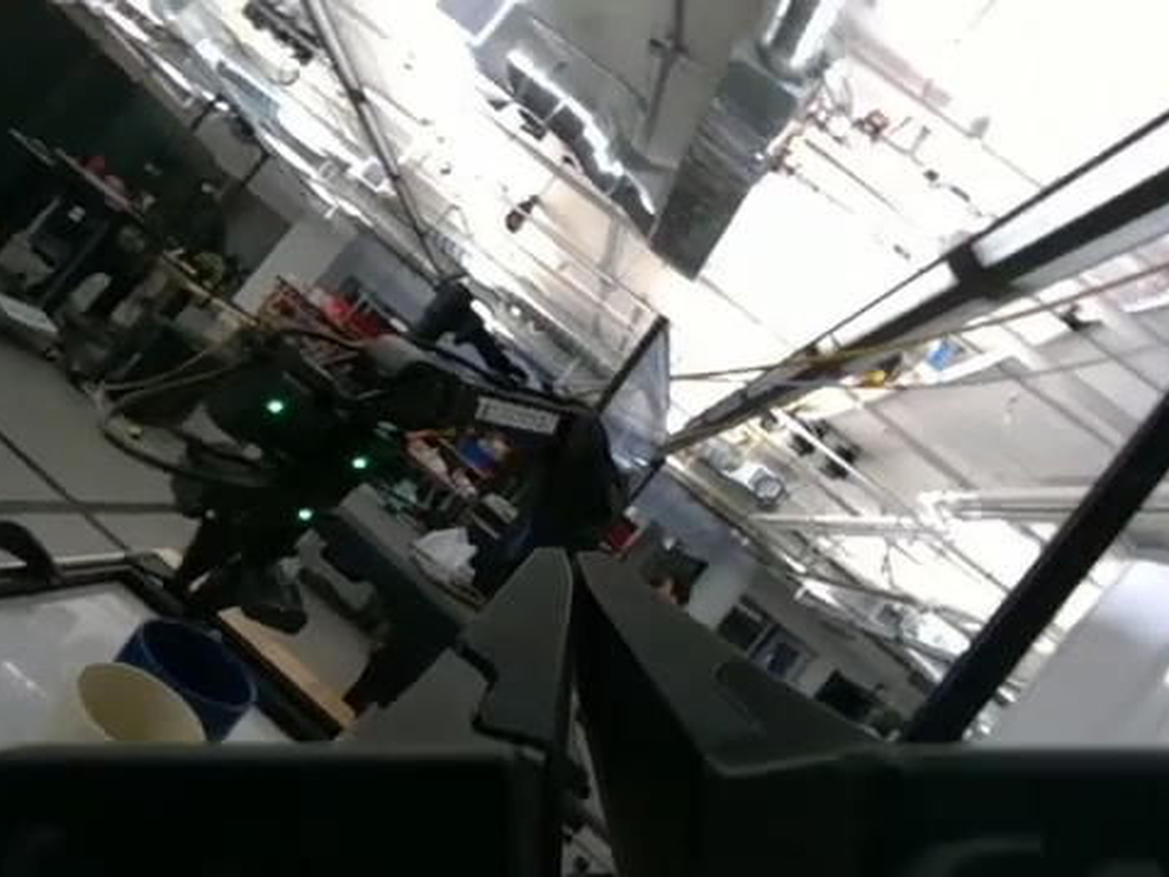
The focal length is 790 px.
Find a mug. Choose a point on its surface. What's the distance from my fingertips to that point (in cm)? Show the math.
Where the fingertips would meet: pixel (574, 584), depth: about 11.0 cm
Mug: pixel (118, 707), depth: about 42.7 cm
Forward = object depth - fingertip depth = 42.7 - 11.0 = 31.7 cm
Right of the fingertips: about -21.9 cm
Down from the fingertips: about 12.3 cm
Straight-line distance = sqrt(forward^2 + right^2 + down^2) = sqrt(31.7^2 + (-21.9)^2 + 12.3^2) = 40.4 cm
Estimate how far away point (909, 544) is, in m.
4.669
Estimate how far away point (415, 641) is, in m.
1.198
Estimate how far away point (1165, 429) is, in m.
0.777
